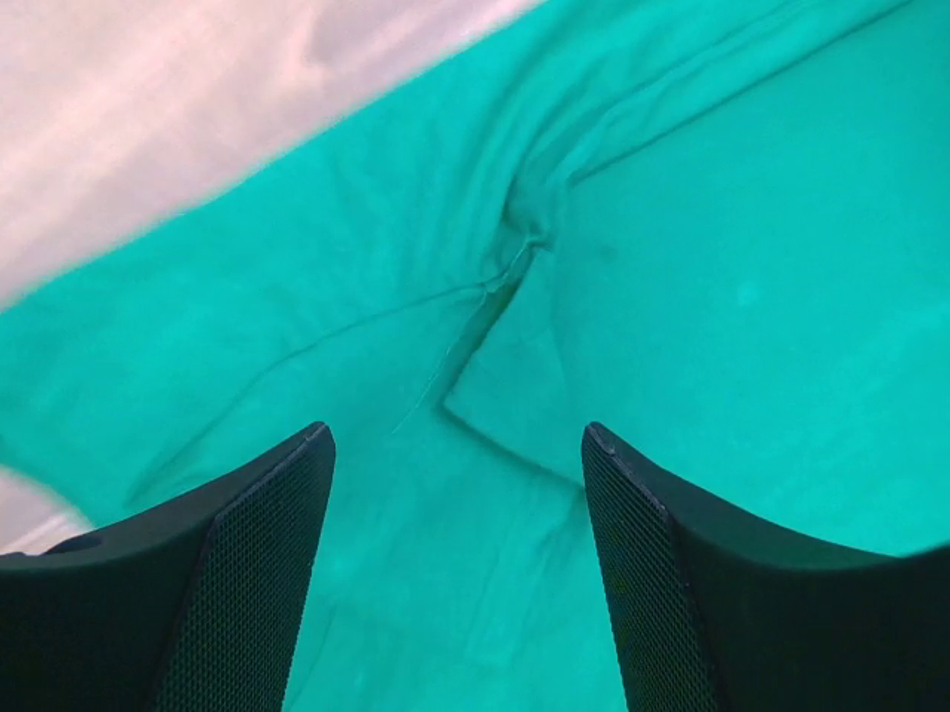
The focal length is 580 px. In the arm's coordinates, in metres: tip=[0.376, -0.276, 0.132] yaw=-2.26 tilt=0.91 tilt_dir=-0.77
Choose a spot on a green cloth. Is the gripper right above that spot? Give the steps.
Green cloth: pixel (625, 223)
Where the gripper would land: (439, 414)
Error right in the picture ~ 0.082 m
Error up in the picture ~ 0.083 m
Picture right, in the arm's axes = (cos(yaw), sin(yaw)) = (cos(-2.26), sin(-2.26)) = (-0.636, -0.772)
Picture up, in the arm's axes = (-sin(yaw), cos(yaw)) = (0.772, -0.636)
Move = error right * picture right + error up * picture up = 0.082 * (-0.636, -0.772) + 0.083 * (0.772, -0.636) = (0.012, -0.116) m
Goal = tip + move = (0.376, -0.276) + (0.012, -0.116) = (0.388, -0.392) m
Distance to move = sqrt(0.012**2 + (-0.116)**2) = 0.117 m
Lined up (within 0.02 m)? 0.117 >= 0.02, so no
